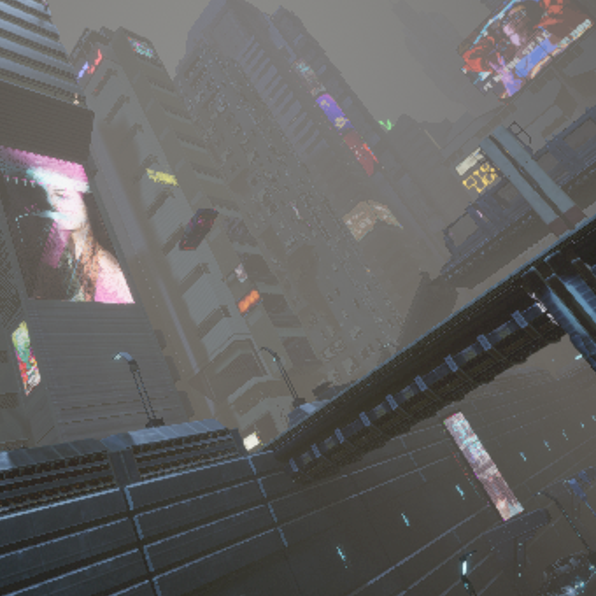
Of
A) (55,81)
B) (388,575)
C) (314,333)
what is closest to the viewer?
(388,575)

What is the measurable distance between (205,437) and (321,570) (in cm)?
668

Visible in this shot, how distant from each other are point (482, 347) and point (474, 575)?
51.3ft

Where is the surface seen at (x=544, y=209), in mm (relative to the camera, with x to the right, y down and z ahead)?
(16854, -6285, 40582)

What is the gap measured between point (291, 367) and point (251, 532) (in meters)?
38.7

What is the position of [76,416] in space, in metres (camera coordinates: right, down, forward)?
(-12.69, 6.67, 31.21)

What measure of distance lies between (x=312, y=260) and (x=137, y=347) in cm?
4517

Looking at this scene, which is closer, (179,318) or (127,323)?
(127,323)

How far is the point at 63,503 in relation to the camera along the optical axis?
16.4 metres

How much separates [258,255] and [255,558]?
169 ft

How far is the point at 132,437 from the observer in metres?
20.5

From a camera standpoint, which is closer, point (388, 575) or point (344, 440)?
point (344, 440)

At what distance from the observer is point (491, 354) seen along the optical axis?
1917 centimetres

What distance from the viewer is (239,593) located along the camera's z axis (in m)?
19.2

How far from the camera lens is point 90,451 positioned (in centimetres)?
1863

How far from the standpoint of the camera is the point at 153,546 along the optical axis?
1770 centimetres

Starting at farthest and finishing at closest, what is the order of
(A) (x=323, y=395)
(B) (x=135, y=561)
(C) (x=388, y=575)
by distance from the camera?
(A) (x=323, y=395) > (C) (x=388, y=575) > (B) (x=135, y=561)

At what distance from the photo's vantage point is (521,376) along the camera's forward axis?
183ft

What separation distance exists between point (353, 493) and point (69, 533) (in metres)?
13.9

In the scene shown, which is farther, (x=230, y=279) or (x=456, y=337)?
(x=230, y=279)

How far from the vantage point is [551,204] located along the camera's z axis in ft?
132

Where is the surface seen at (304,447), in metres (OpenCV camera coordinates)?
(0.13, 6.05, 23.49)

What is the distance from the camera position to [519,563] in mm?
31105
